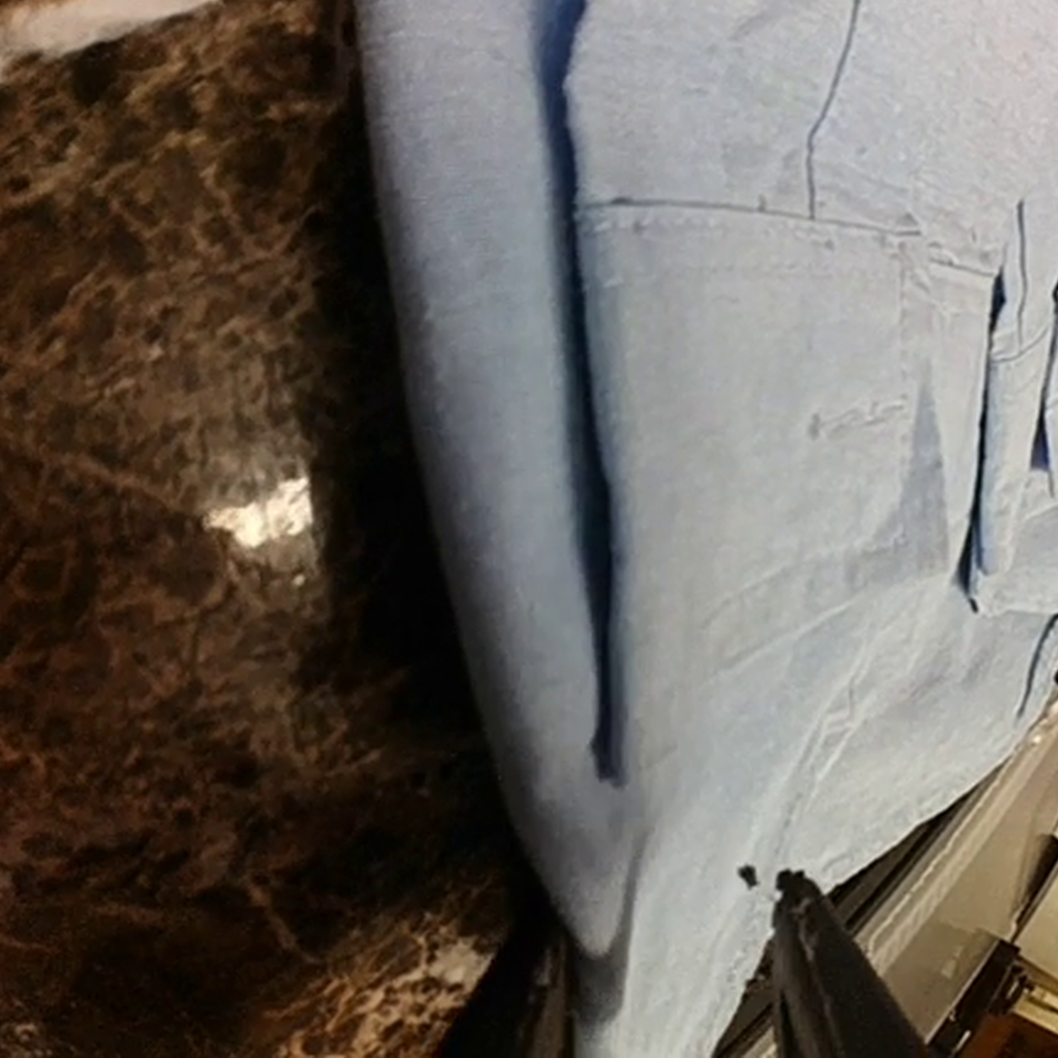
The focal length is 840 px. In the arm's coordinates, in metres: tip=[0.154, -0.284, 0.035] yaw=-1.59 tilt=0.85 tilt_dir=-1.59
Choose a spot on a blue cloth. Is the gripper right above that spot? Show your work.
Blue cloth: pixel (767, 192)
Going straight down, the gripper lands at: (621, 881)
Offset right in the image ≈ 0.038 m
Offset up in the image ≈ 0.078 m
Image right, in the arm's axes = (cos(yaw), sin(yaw)) = (cos(-1.59), sin(-1.59)) = (-0.019, -1.000)
Image up, in the arm's axes = (-sin(yaw), cos(yaw)) = (1.000, -0.019)
Move = offset right × image right + offset up × image up = 0.038 × (-0.019, -1.000) + 0.078 × (1.000, -0.019) = (0.077, -0.039) m
Goal = tip + move = (0.154, -0.284) + (0.077, -0.039) = (0.231, -0.323) m
Length of the move = √(0.077² + (-0.039)²) = 0.086 m
Lined up (within 0.02 m)? 0.086 ≥ 0.02, so no
